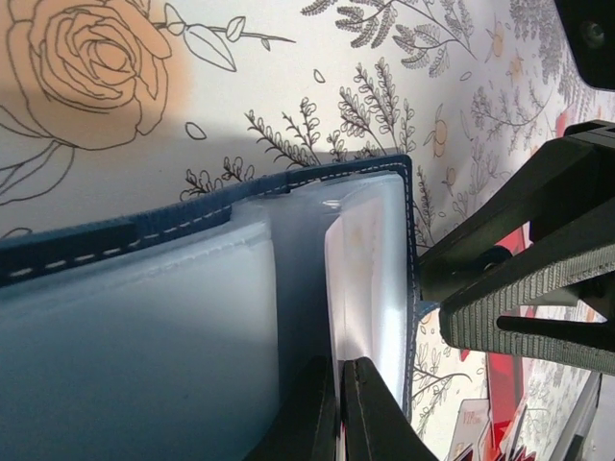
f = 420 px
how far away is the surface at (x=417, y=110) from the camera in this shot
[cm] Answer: 13.7 centimetres
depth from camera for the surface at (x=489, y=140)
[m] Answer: 0.187 metres
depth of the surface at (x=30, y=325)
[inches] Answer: 2.4 inches
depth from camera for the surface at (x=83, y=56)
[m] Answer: 0.065 metres
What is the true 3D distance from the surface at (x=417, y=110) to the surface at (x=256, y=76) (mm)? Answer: 69 millimetres
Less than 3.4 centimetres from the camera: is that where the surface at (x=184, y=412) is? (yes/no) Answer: No
